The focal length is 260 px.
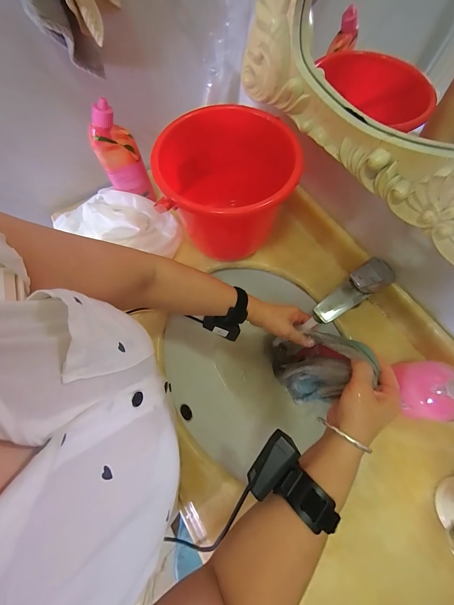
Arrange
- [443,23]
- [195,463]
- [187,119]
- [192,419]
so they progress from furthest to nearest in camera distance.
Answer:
[443,23] → [192,419] → [195,463] → [187,119]

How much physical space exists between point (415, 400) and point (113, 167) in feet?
2.106

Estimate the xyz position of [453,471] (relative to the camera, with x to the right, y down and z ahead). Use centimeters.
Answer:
(34.5, 24.9, 43.9)

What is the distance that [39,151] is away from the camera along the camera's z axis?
1.608 ft

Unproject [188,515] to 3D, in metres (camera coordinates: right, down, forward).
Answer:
(-0.059, 0.315, 0.445)

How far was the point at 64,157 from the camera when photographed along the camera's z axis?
51.6cm

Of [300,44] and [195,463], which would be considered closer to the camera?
[300,44]

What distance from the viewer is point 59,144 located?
483mm

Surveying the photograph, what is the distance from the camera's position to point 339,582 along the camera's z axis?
0.413 metres

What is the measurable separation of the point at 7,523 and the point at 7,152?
621 mm

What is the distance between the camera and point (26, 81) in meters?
0.375

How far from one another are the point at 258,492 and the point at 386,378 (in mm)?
208

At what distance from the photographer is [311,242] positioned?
56.1 centimetres

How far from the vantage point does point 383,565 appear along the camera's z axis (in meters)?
0.415

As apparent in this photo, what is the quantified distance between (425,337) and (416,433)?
15.5 centimetres

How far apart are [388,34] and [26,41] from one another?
1.009 metres

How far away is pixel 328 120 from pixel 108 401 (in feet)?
1.439

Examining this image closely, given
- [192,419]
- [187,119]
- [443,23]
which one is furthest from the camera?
[443,23]

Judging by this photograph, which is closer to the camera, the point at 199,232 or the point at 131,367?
the point at 131,367

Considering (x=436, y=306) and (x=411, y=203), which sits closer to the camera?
(x=411, y=203)

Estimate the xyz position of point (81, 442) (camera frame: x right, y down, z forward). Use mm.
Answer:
(-102, 95, 199)

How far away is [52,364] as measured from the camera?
0.195m

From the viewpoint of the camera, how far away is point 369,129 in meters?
0.314
